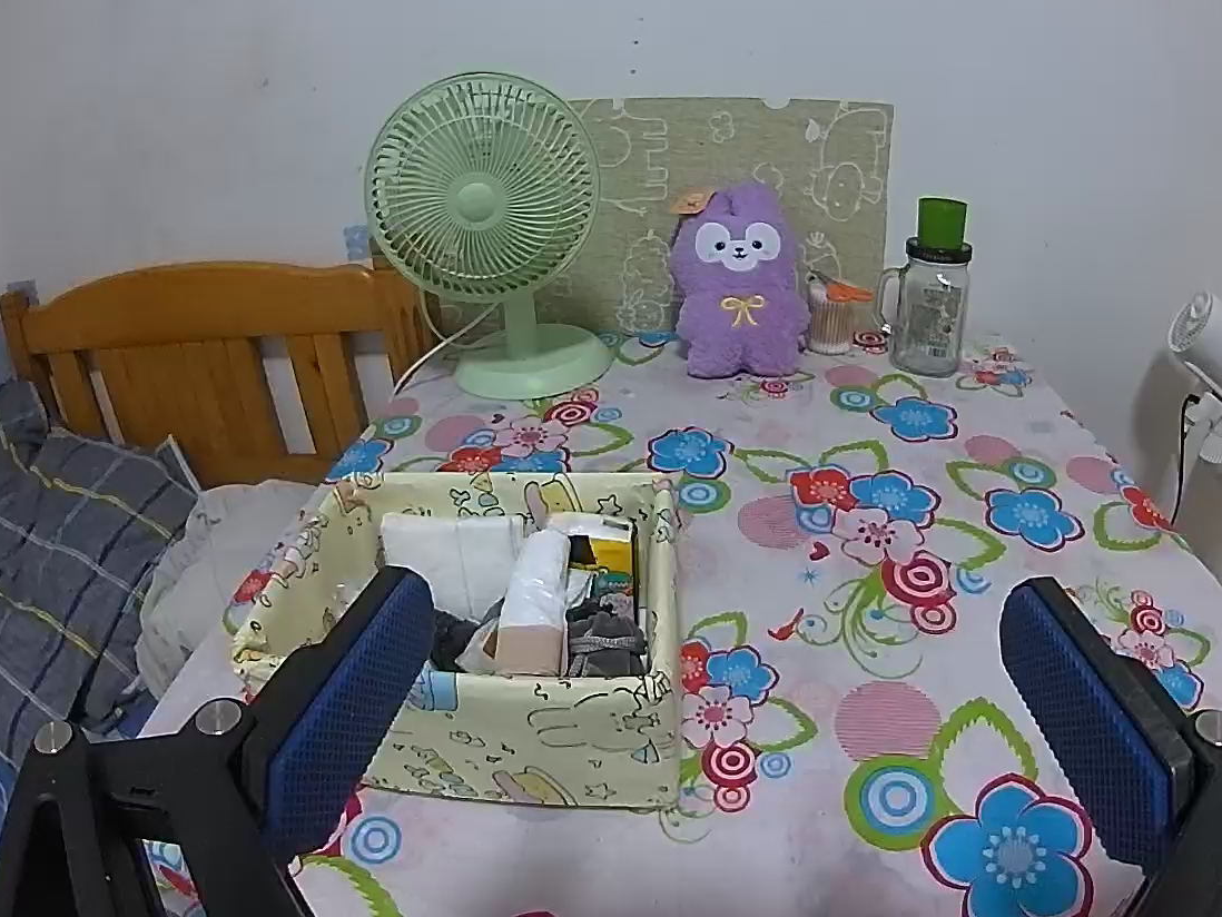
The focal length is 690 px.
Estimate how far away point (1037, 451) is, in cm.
56.9
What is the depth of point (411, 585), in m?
0.103
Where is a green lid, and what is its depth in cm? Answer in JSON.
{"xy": [942, 225], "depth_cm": 66.3}
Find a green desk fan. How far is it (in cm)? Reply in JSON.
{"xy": [490, 224], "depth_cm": 56.0}
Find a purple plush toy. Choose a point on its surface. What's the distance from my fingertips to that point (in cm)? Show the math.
Where the fingertips would meet: pixel (710, 556), depth ≈ 13.1 cm
Purple plush toy: pixel (742, 282), depth ≈ 70.3 cm
Forward = object depth − fingertip depth = 70.3 − 13.1 = 57.2 cm
Right of the fingertips ≈ 3.2 cm
Down from the fingertips ≈ -13.3 cm
Total distance = √(forward² + right² + down²) = √(57.2² + 3.2² + (-13.3)²) = 58.8 cm
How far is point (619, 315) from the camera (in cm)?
84.2
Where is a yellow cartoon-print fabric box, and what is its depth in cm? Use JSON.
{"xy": [529, 747], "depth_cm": 24.3}
